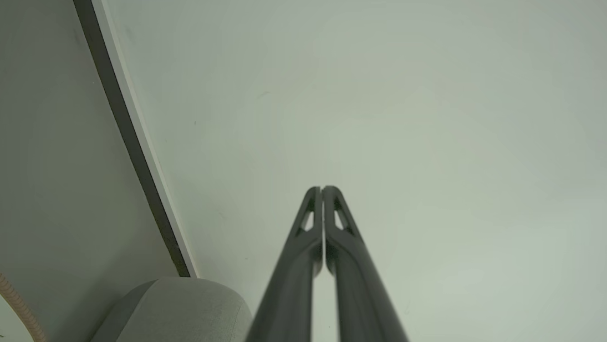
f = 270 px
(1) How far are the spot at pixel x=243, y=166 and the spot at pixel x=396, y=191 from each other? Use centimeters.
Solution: 42.2 centimetres
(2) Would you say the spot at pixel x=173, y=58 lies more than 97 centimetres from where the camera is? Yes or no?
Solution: no
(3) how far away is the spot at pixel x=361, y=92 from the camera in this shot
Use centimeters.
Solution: 60.7 centimetres
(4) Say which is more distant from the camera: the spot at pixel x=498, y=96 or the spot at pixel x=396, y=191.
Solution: the spot at pixel x=396, y=191
